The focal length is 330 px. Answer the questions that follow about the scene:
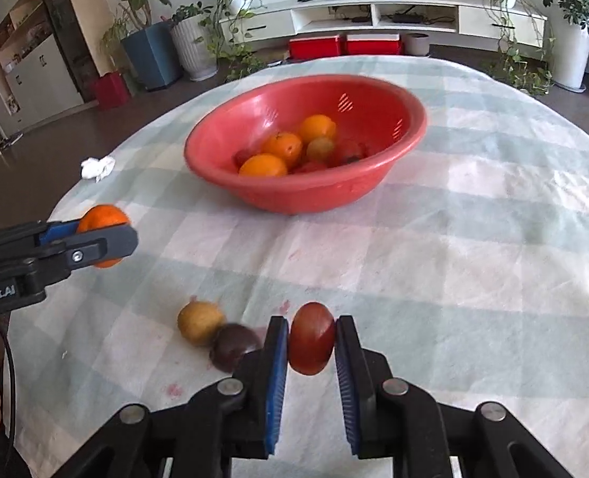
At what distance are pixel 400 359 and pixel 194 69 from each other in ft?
9.131

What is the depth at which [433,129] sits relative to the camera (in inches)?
11.32

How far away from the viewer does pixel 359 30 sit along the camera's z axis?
6.743 feet

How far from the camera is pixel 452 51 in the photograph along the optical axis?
6.455 ft

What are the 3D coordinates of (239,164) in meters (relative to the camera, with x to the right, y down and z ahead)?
(-0.050, -0.068, 0.290)

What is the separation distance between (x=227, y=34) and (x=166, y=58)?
0.574 m

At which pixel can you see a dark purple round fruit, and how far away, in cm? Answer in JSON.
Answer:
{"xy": [235, 343], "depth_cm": 16.2}

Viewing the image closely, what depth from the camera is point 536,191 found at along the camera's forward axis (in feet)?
0.680

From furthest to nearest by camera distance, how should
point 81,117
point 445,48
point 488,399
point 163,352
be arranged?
1. point 81,117
2. point 445,48
3. point 163,352
4. point 488,399

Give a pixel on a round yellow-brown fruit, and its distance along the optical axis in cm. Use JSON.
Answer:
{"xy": [199, 322], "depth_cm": 17.7}

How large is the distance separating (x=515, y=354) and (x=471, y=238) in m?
0.084

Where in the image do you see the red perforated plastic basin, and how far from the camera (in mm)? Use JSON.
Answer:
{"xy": [408, 125], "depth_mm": 229}

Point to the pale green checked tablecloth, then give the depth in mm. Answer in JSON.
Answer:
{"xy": [493, 257], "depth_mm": 179}

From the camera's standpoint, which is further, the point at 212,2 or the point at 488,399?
the point at 212,2

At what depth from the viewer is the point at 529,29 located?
1394 mm

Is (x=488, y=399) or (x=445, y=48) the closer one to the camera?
(x=488, y=399)

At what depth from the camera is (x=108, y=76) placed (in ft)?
7.173

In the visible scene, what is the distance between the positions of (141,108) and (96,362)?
2.548 m

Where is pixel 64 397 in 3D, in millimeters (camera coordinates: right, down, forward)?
(-172, 116, 174)

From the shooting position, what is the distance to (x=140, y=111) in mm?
2164

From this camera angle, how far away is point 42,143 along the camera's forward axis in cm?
253.2
